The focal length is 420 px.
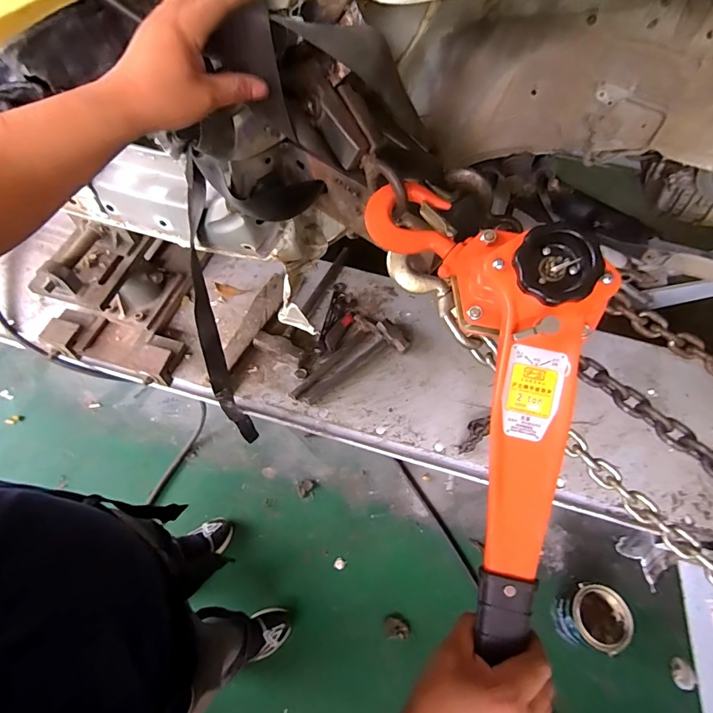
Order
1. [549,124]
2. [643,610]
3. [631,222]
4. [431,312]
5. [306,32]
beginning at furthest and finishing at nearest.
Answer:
1. [643,610]
2. [431,312]
3. [631,222]
4. [549,124]
5. [306,32]

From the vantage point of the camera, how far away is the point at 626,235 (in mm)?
935

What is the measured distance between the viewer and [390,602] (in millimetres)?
1287

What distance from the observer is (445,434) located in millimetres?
1023

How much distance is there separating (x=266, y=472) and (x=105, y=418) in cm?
64.9

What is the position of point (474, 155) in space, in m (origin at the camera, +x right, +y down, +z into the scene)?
(0.236, -0.404, 0.843)

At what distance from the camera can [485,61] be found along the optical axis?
2.219 ft

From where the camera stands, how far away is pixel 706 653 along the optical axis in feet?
3.239

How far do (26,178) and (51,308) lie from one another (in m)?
0.974

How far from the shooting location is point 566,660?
4.042 ft

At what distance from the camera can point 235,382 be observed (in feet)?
3.515

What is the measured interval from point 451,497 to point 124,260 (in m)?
1.195

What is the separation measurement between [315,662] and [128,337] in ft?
3.422

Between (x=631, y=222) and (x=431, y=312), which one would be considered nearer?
(x=631, y=222)

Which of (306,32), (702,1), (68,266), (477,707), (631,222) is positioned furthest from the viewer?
(631,222)

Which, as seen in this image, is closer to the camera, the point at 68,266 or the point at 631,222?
the point at 68,266

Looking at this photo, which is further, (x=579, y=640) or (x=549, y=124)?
(x=579, y=640)

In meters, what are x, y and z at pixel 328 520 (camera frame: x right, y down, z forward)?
(-0.092, 0.548, 1.403)

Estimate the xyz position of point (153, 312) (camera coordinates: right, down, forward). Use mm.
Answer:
(-535, -115, 1106)

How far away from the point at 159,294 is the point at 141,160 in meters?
0.462

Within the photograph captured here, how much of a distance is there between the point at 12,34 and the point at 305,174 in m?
0.732

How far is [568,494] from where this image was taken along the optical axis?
1008mm

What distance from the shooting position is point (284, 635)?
1223mm
